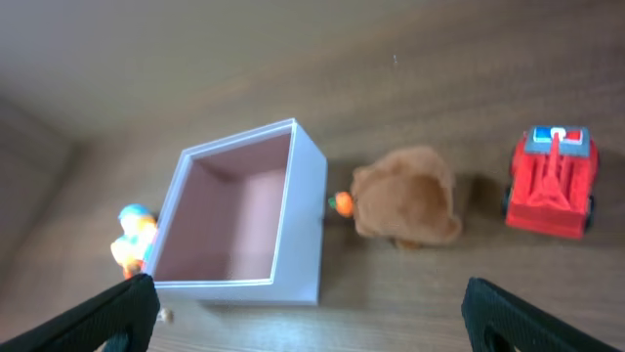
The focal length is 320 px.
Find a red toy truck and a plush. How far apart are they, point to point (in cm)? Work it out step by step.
Red toy truck: at (548, 198), depth ≈ 23.0 cm
Plush: at (402, 187), depth ≈ 27.4 cm
Difference across the image ≈ 9.5 cm
Depth difference = 27.4 - 23.0 = 4.4 cm
Distance = √(difference across the image² + depth difference²) = √(9.5² + 4.4²) = 10.5 cm
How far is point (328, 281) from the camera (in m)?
0.354
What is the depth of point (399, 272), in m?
0.323
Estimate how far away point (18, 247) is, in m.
0.774
